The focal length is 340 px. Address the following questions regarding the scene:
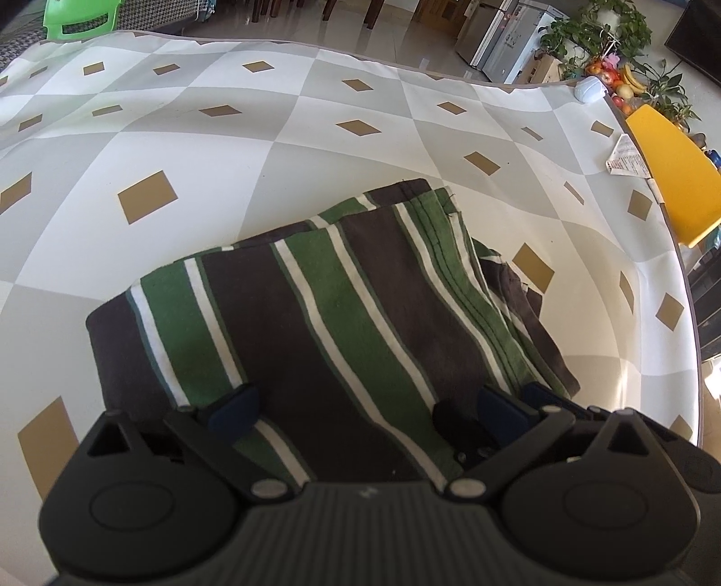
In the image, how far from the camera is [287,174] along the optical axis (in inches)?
10.09

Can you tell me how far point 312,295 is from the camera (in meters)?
0.16

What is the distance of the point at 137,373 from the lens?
11.8cm

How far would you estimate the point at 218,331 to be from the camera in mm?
139

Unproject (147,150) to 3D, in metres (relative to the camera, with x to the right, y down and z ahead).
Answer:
(-0.200, -0.146, 0.230)

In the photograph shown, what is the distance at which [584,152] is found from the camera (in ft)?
1.64

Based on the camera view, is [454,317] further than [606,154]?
No

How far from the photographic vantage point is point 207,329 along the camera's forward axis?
0.449 feet

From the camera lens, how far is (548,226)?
346 mm

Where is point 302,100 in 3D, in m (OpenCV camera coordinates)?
(-0.091, -0.291, 0.391)

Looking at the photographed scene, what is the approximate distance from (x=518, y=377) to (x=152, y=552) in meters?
0.19

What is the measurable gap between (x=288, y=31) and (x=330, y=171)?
6.573ft

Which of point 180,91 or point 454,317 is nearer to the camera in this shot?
point 454,317

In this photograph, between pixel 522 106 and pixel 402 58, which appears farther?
pixel 402 58

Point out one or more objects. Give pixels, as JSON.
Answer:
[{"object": "yellow chair", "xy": [671, 171]}]

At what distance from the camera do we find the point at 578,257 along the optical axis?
1.064 feet

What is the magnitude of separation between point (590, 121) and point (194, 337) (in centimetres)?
74.8

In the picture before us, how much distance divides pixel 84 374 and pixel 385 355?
159 mm
